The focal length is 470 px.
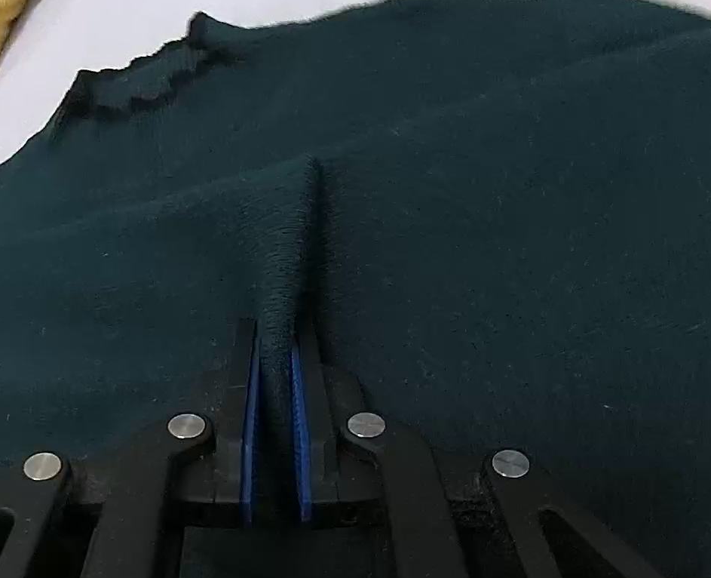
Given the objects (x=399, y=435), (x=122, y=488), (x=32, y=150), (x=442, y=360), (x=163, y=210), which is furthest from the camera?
(x=32, y=150)

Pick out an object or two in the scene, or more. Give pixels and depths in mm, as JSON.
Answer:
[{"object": "dark green knitted sweater", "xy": [514, 260], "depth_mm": 125}]

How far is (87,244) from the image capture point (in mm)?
174

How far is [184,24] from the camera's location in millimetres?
247

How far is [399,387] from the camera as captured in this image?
121mm

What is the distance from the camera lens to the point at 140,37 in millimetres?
262

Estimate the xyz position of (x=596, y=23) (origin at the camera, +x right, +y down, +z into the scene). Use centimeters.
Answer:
(10.2, -9.9, 14.7)

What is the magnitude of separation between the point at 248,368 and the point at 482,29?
15.6cm

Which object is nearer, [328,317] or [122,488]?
[122,488]

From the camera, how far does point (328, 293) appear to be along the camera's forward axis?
13.6 cm

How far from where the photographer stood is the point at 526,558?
0.058 metres

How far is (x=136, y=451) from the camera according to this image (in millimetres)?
73

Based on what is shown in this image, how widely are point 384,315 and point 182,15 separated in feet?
0.831

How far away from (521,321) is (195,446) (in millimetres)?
85

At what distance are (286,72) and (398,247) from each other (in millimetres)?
109

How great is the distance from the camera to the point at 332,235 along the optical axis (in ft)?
0.466

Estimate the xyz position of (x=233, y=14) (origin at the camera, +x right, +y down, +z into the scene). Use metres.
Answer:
(-0.067, -0.158, 0.231)

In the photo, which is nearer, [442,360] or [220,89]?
[442,360]
